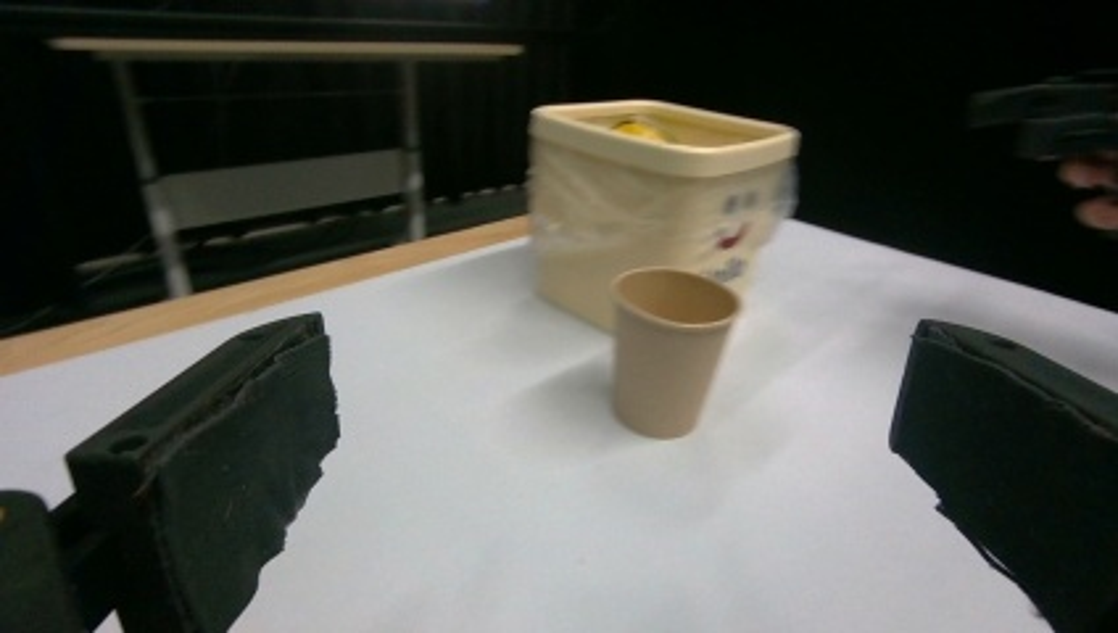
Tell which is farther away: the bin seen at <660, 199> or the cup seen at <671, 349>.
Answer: The bin
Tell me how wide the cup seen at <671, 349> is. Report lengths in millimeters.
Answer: 57 mm
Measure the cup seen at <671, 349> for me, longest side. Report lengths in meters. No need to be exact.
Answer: 0.10 m
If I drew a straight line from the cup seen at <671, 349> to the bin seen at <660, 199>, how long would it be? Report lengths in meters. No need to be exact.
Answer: 0.12 m
